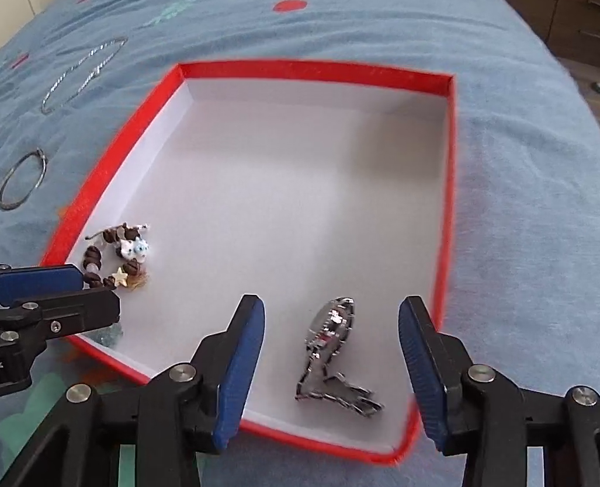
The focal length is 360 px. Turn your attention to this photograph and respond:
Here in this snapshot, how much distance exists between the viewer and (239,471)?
12.8 cm

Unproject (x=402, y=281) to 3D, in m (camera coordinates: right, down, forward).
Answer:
(0.049, 0.019, 0.168)

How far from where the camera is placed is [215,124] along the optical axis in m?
0.254

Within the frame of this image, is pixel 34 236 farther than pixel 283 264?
Yes

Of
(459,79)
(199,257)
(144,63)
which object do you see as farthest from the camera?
(144,63)

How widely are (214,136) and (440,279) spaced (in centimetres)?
18.7

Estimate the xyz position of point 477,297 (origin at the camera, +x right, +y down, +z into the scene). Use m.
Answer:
(0.083, 0.027, 0.156)

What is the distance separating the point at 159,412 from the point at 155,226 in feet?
0.539

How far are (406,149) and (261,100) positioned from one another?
11.3cm

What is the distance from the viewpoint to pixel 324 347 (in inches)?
5.91

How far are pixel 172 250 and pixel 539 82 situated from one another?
336 millimetres

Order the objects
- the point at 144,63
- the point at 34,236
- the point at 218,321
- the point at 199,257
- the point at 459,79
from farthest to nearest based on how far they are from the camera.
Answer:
the point at 144,63, the point at 459,79, the point at 34,236, the point at 199,257, the point at 218,321

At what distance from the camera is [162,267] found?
0.196 meters

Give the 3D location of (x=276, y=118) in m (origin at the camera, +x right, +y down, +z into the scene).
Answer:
(-0.018, -0.089, 0.246)

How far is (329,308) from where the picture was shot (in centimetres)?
15.9

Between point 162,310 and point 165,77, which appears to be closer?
point 162,310

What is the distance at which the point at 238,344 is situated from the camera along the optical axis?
0.303 feet

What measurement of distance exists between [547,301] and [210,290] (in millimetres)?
173

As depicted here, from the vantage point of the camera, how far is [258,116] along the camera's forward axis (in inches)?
9.82

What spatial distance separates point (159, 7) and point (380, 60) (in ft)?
1.375

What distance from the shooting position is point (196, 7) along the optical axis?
1.421 feet

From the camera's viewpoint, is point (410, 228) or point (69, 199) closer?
point (410, 228)

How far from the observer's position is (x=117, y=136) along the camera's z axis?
210 millimetres
